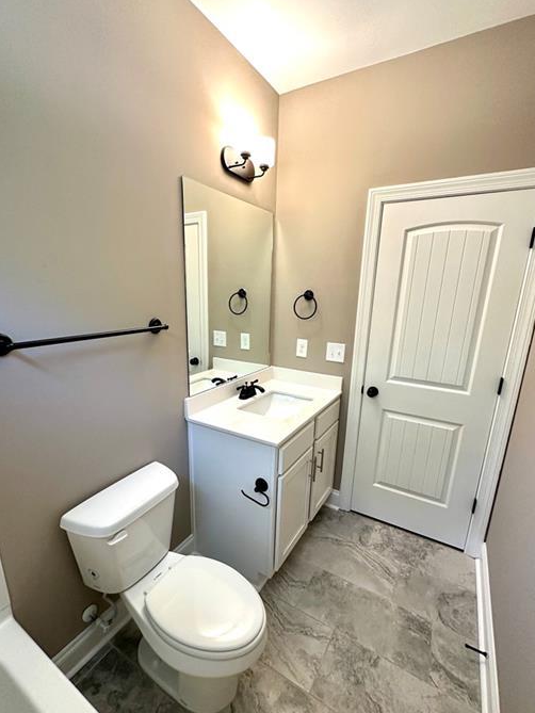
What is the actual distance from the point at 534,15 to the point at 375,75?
0.64 meters

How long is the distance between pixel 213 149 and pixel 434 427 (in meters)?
1.91

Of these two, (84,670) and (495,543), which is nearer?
(84,670)

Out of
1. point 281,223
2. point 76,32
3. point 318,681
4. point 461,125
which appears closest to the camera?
point 76,32

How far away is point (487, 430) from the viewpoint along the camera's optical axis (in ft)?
5.91

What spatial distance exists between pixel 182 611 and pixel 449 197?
2162 millimetres

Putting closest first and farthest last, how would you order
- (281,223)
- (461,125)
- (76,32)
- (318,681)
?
1. (76,32)
2. (318,681)
3. (461,125)
4. (281,223)

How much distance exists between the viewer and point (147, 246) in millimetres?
1365

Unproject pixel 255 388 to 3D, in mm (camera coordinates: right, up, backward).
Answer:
(-81, -205, -2026)

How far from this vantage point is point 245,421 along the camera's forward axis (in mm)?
1626

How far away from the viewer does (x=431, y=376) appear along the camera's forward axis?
1.89m

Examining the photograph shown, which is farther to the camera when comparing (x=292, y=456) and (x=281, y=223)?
(x=281, y=223)

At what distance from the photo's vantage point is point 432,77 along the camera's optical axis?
1.70 m

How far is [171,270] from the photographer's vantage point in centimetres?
148

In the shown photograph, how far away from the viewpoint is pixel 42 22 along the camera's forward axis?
0.98m

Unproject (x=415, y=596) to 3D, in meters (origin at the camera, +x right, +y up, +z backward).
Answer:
(0.75, -1.24, -1.66)

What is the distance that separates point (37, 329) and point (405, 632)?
1979 millimetres

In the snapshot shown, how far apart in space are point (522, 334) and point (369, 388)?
0.79 meters

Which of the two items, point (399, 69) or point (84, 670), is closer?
point (84, 670)

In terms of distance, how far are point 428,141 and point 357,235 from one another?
0.52 m

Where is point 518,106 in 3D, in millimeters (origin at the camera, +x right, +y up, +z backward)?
(1106, 1102, -1561)

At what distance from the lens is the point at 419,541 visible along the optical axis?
2.04 meters

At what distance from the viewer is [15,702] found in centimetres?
82
